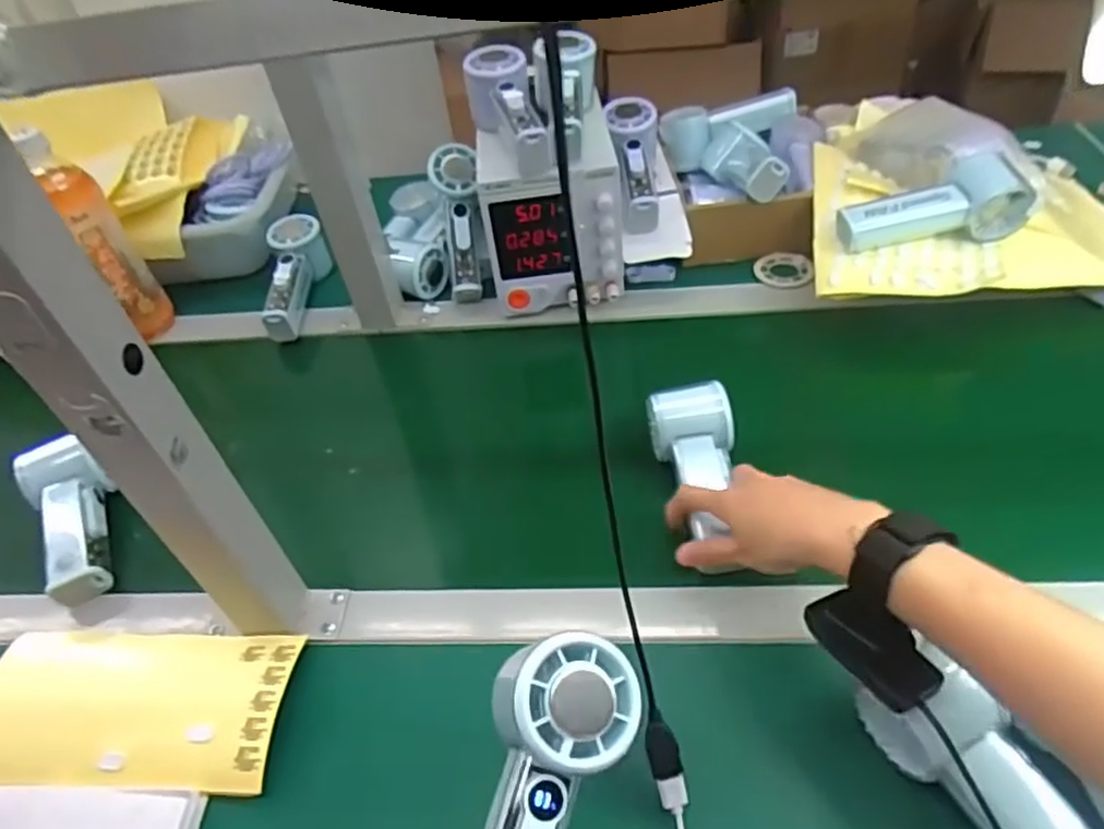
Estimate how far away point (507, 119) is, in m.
0.622
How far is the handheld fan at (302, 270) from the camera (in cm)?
78.2
